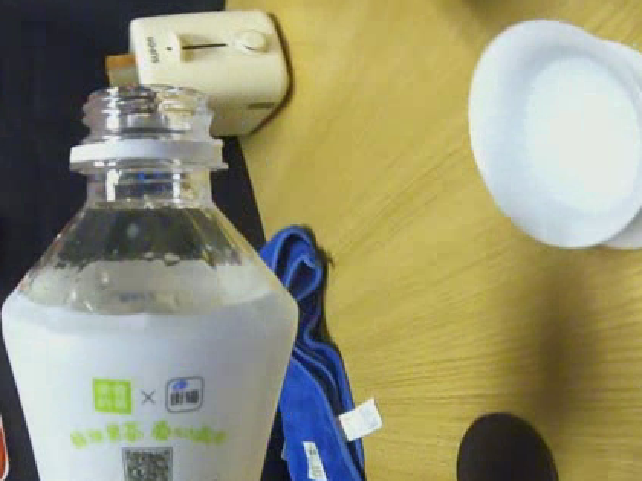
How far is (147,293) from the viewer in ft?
0.23

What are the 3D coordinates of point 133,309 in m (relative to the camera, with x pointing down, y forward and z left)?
(0.012, 0.069, 0.028)

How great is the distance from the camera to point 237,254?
86mm

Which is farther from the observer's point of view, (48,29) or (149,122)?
(48,29)

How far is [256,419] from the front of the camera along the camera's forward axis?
0.273 ft

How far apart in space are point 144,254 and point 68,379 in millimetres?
27

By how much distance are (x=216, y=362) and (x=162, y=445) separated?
1.9cm

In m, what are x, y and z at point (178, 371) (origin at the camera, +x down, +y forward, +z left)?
(0.023, 0.069, 0.021)

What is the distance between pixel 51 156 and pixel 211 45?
0.23 m

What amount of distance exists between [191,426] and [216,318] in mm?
21

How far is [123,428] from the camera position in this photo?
0.07 m

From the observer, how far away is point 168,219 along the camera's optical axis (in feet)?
0.27

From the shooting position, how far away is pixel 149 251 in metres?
0.08

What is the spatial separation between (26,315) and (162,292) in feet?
0.08

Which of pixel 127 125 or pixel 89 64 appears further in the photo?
pixel 89 64

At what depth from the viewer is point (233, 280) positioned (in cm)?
8.0

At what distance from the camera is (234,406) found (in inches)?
3.03

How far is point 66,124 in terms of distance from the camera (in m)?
0.48

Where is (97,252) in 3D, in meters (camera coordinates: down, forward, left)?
(0.002, 0.075, 0.037)
